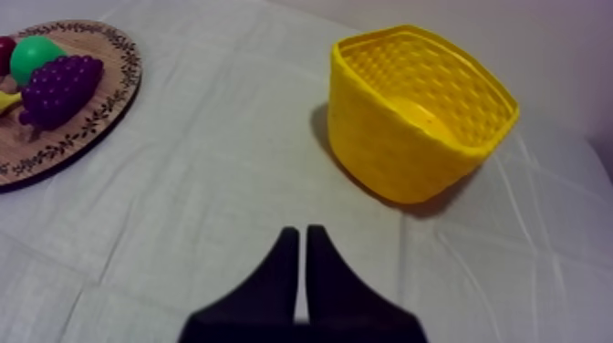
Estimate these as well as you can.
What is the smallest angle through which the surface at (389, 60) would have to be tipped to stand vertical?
about 14°
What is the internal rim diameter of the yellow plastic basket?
about 20.7cm
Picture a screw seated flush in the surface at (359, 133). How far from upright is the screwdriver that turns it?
about 83°
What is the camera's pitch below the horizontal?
about 48°
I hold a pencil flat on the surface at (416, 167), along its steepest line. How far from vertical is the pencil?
about 9°
